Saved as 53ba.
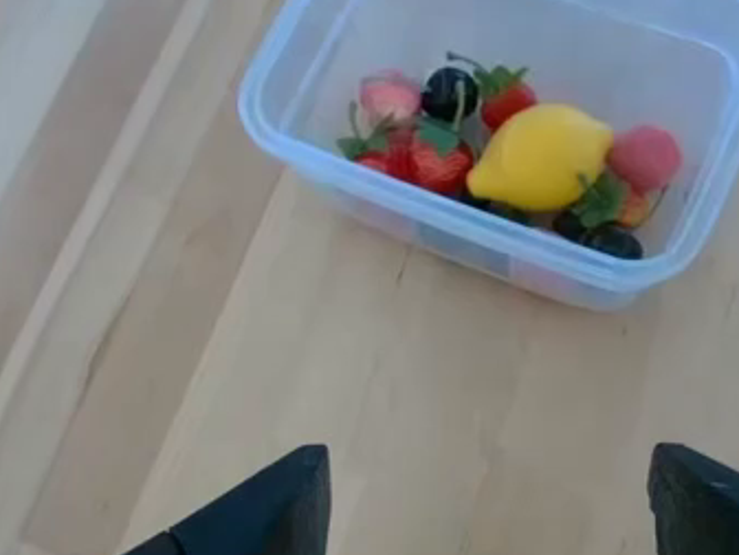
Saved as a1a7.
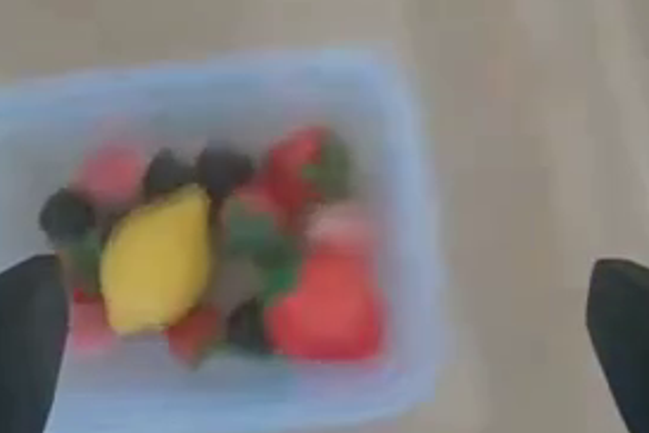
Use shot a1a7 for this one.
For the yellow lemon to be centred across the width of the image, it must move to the right.
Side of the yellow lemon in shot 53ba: right.
